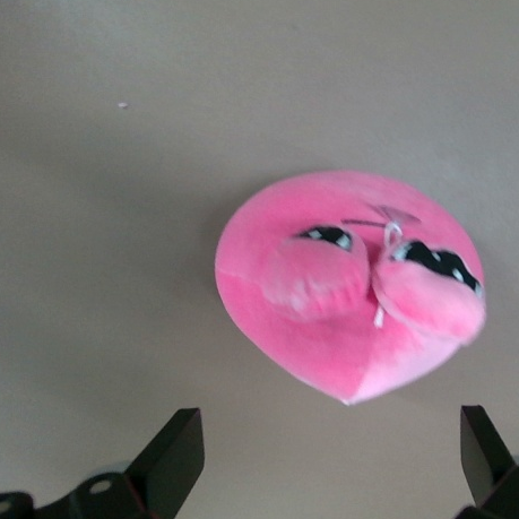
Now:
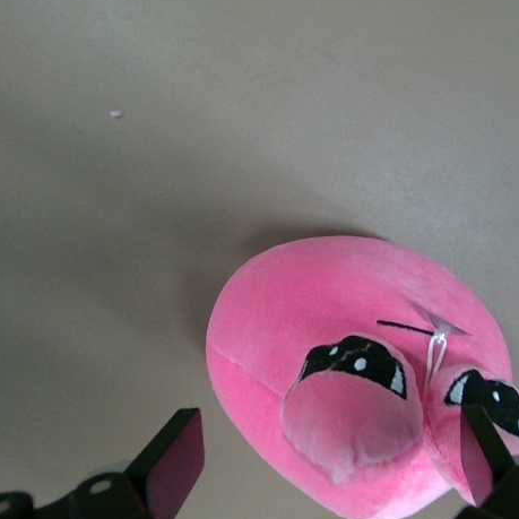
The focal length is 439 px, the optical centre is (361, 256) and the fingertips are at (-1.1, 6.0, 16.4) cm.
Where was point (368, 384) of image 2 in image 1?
[318, 242]
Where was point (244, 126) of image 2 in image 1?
[228, 98]
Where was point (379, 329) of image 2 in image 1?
[342, 225]
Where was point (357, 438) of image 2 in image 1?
[308, 274]
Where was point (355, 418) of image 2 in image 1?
[306, 262]
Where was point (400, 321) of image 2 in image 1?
[361, 218]
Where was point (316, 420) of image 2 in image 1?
[278, 270]
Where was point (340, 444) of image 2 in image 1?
[294, 278]
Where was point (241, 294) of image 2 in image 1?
[235, 224]
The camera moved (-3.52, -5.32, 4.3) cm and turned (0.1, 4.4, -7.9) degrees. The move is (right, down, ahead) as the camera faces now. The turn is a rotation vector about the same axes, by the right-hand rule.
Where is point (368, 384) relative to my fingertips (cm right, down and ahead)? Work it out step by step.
In image 1: (318, 242)
Lens distortion: small
With the camera's turn undone = (318, 242) rotated by (-0.1, -4.4, 7.9) degrees = (286, 234)
Disparity in y = 234 - 384 = -150 px
Pixels from centre = 234 - 256 = -22 px
Depth = (focal length * move down - pixels from centre * move ahead) / disparity = (439 * (-5.32) - (-22) * 4.3) / (-150) = (-2335.48 - (-94.6)) / (-150) = -2240.88 / (-150) = 14.9 cm
Right of the camera = (x - centre x) * depth / focal length = (368 - 361) * 14.9 / 439 = 0.2 cm
Down from the camera = (y - centre y) * depth / focal length = (384 - 256) * 14.9 / 439 = 4.3 cm
From the fingertips = (right, down, depth) - fingertips = (0.2, 4.3, 14.9) - (-1.1, 6.0, 16.4) = (1.3, -1.7, -1.5) cm
Would the fingertips close on that exact spot? maybe
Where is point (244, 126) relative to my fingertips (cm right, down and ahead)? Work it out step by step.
In image 1: (228, 98)
Lens distortion: small
With the camera's turn undone = (228, 98) rotated by (-0.1, -4.4, 7.9) degrees = (214, 75)
Disparity in y = 75 - 126 = -51 px
Pixels from centre = 75 - 256 = -181 px
Depth = (focal length * move down - pixels from centre * move ahead) / disparity = (439 * (-5.32) - (-181) * 4.3) / (-51) = (-2335.48 - (-778.3)) / (-51) = -1557.18 / (-51) = 30.5 cm
Right of the camera = (x - centre x) * depth / focal length = (244 - 361) * 30.5 / 439 = -8.1 cm
Down from the camera = (y - centre y) * depth / focal length = (126 - 256) * 30.5 / 439 = -9.0 cm
From the fingertips = (right, down, depth) - fingertips = (-8.1, -9.0, 30.5) - (-1.1, 6.0, 16.4) = (-7.0, -15.0, 14.1) cm
Would the fingertips close on that exact spot? no
